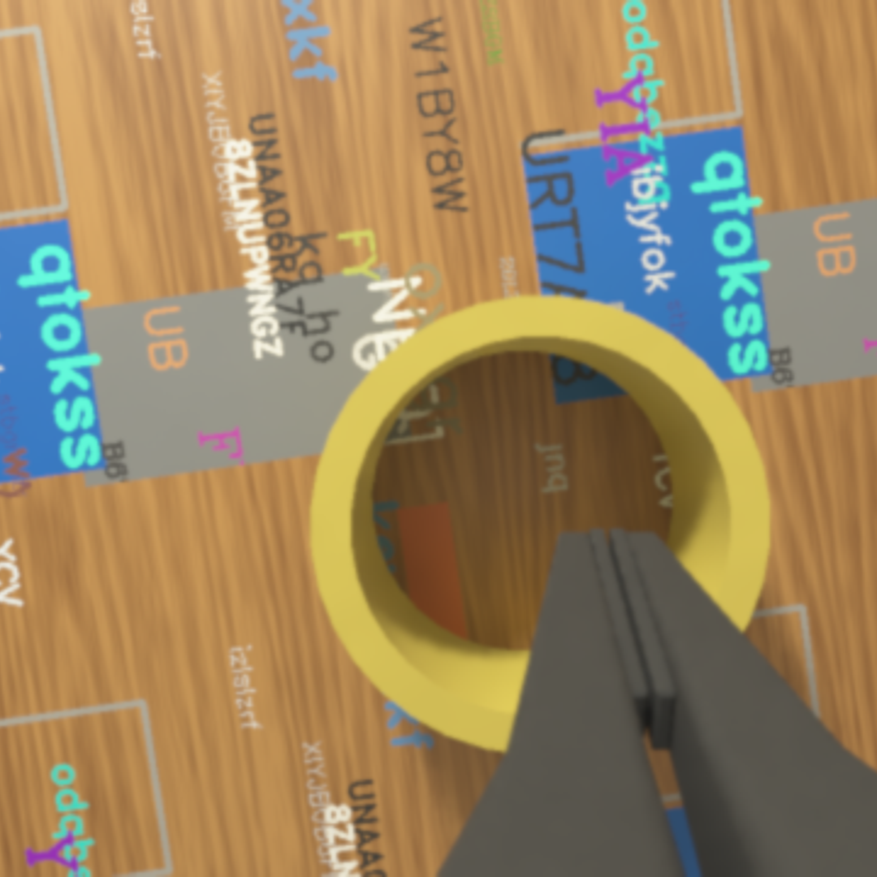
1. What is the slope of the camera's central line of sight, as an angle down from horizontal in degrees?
88 deg
